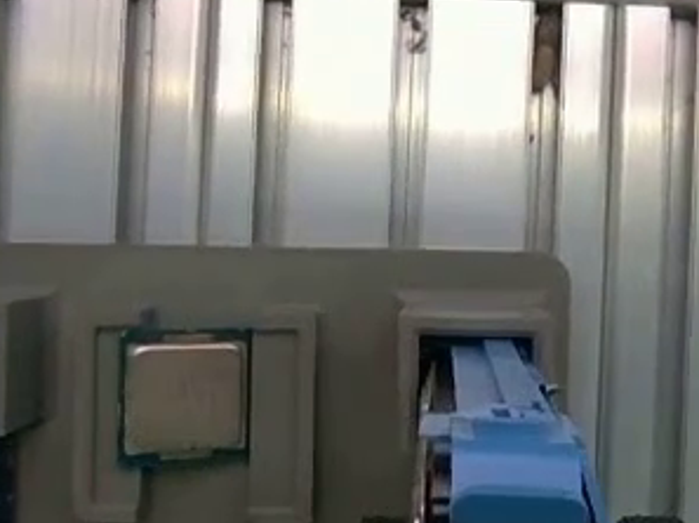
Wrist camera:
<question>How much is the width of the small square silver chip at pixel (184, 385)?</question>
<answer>Approx. 3.2 cm.</answer>
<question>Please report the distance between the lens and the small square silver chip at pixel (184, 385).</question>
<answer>Approx. 25.4 cm.</answer>
